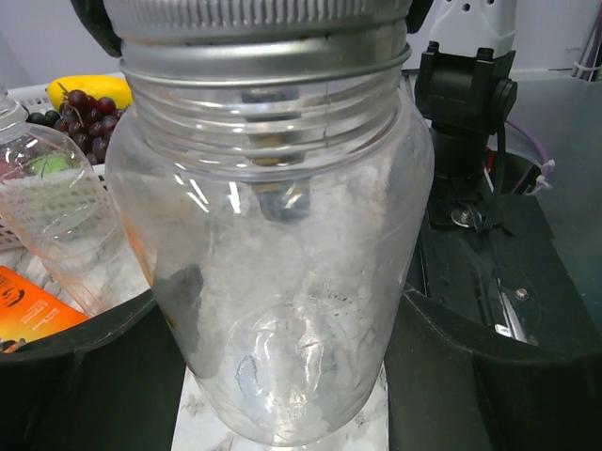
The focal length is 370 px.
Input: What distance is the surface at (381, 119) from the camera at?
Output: Estimated at 61 mm.
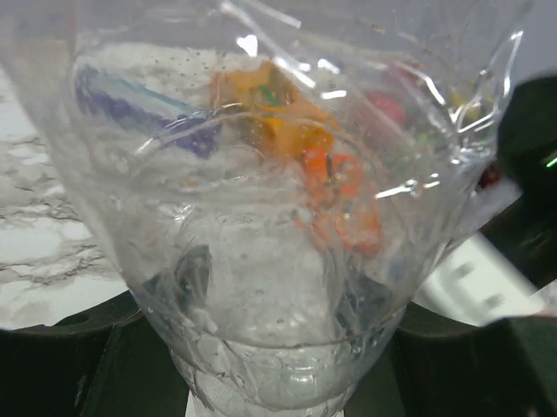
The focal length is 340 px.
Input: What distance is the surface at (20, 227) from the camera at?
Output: Estimated at 345 mm.
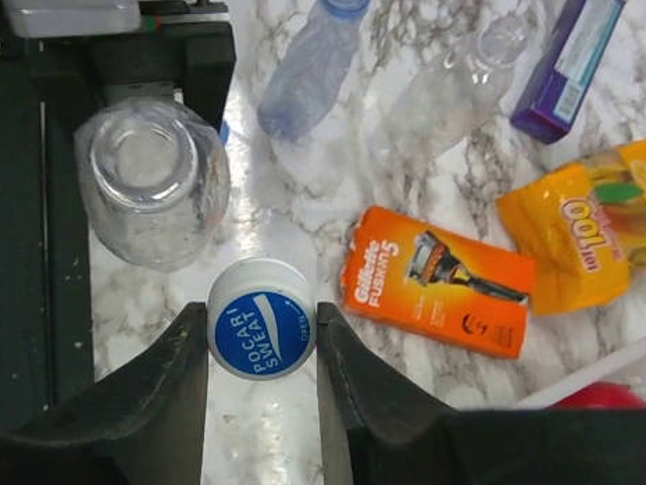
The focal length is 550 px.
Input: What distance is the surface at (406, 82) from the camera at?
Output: Estimated at 576 mm.
